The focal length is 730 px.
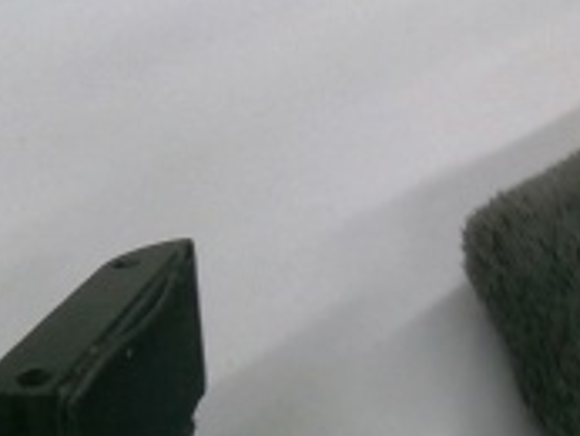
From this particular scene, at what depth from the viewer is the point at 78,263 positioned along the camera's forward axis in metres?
0.147

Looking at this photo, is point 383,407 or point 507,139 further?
point 507,139

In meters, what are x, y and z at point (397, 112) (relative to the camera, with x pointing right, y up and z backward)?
(0.025, 0.024, -0.165)

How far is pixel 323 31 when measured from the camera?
6.93 inches

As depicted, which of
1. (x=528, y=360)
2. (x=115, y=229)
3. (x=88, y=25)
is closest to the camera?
(x=528, y=360)

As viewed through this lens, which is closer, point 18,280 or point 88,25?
point 18,280

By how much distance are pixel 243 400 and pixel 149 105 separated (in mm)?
69

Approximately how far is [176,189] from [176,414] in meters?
0.071

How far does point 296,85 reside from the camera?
168 millimetres

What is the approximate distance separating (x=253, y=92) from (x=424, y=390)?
0.076 metres

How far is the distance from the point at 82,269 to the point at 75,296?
6.2cm

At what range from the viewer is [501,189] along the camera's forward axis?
156 mm

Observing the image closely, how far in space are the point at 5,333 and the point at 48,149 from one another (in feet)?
0.132

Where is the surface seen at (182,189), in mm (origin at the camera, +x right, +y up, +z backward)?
(-21, 6, -155)

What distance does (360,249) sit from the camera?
0.149 m

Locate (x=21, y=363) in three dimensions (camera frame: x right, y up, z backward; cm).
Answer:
(-2.5, -1.4, -7.1)

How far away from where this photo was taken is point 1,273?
0.145 metres

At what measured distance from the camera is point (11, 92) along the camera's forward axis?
165 mm

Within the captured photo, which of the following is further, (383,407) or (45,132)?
(45,132)

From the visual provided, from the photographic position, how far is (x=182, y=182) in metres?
0.155

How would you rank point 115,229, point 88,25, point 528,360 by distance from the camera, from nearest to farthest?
point 528,360, point 115,229, point 88,25

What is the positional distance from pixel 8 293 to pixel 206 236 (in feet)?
0.123

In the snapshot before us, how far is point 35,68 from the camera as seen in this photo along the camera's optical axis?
0.552 feet
